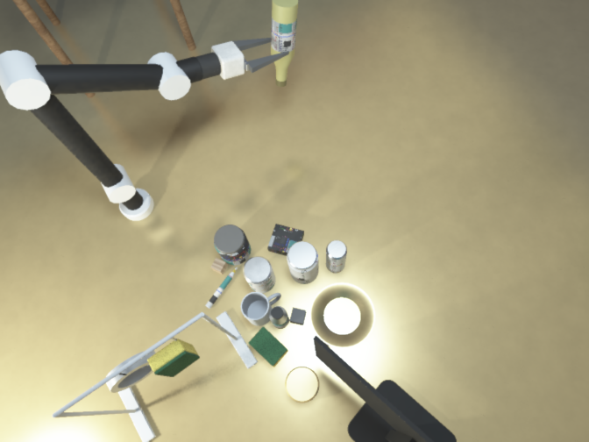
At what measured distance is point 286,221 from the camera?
1282 mm

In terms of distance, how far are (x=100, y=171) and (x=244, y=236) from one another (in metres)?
0.385

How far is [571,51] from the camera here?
4.762 ft

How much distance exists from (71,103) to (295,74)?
0.761 metres

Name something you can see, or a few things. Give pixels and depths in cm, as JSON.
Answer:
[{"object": "cube", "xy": [298, 316], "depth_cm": 114.0}, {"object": "marker", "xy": [220, 289], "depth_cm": 120.1}, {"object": "can", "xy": [301, 384], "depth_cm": 107.8}]

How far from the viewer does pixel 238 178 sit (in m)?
1.345

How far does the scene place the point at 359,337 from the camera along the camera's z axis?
113.1 cm

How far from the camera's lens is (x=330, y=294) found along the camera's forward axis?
3.878 feet

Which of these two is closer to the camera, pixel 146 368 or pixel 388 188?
pixel 146 368

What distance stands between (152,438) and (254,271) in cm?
47.1

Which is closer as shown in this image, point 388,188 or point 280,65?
point 280,65

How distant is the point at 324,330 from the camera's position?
1.148m

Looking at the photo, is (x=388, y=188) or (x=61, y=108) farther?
(x=388, y=188)

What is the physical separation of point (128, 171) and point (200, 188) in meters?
0.240

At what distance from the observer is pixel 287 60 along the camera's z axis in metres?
1.112

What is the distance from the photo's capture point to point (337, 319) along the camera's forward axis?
3.814ft

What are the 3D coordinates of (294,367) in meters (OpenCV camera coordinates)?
(0.002, 0.366, 1.097)

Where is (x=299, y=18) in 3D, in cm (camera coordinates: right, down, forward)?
(1.8, -72.3, 157.6)
